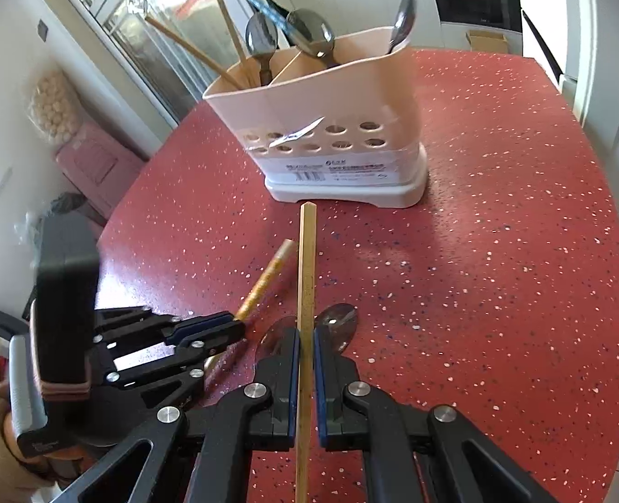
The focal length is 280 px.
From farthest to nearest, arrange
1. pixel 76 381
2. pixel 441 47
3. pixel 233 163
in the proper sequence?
pixel 441 47, pixel 233 163, pixel 76 381

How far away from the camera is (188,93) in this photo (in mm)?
881

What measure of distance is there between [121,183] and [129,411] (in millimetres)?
1530

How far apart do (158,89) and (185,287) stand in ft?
3.432

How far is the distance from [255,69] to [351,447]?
0.271 meters

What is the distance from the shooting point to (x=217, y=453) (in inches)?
1.96

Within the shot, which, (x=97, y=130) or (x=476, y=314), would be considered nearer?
(x=476, y=314)

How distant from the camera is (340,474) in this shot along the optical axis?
13.7 centimetres

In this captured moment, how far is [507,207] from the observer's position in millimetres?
191

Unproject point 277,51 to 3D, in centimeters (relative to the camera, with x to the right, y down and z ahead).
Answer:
(-2.6, -17.3, 19.8)

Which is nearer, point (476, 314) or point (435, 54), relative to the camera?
point (476, 314)

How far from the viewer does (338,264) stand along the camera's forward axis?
22.2 cm

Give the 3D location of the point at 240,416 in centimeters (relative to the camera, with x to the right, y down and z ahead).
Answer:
(-1.8, 4.4, 6.4)

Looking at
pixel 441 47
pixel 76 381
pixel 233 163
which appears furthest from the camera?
pixel 441 47

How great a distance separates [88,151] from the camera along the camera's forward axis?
103.2cm

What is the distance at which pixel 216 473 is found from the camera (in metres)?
0.044

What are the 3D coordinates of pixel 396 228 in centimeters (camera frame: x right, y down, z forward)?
(7.0, -1.9, 22.0)

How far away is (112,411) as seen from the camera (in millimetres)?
88

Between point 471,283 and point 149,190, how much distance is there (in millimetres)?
500

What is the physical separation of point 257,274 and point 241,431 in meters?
0.190

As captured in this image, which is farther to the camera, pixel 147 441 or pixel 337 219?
pixel 337 219

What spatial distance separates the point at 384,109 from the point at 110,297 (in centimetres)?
39.8

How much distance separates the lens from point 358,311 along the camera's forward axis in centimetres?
19.5
